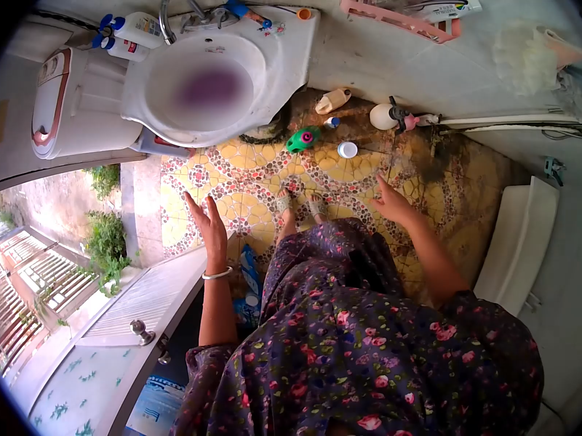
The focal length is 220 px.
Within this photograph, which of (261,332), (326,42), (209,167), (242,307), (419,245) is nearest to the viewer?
(261,332)

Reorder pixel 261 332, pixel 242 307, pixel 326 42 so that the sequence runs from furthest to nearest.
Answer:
pixel 242 307 > pixel 326 42 > pixel 261 332

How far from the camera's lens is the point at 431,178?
4.387 ft

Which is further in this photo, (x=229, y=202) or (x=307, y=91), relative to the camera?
(x=229, y=202)

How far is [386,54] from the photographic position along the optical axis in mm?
579

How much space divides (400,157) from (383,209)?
1.014 metres

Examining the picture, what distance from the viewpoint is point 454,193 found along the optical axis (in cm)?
134.9

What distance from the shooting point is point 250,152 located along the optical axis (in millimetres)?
1280

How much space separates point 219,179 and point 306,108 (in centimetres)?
68.1

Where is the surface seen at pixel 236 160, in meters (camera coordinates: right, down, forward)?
(-0.329, -0.341, 1.291)

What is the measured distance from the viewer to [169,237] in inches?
57.32

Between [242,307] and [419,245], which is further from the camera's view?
[242,307]

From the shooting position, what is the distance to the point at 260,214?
4.561 ft

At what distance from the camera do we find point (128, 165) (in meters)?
1.292

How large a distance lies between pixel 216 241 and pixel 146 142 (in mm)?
699

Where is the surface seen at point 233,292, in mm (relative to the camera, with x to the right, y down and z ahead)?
(-426, 539, 1530)

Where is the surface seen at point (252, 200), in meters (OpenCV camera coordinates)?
(-0.236, -0.104, 1.353)

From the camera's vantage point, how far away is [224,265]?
445 millimetres

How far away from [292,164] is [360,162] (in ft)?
1.353

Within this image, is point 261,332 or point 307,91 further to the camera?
point 307,91

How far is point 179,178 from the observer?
131.6 centimetres

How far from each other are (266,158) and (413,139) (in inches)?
37.97

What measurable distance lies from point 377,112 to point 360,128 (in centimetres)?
17.1
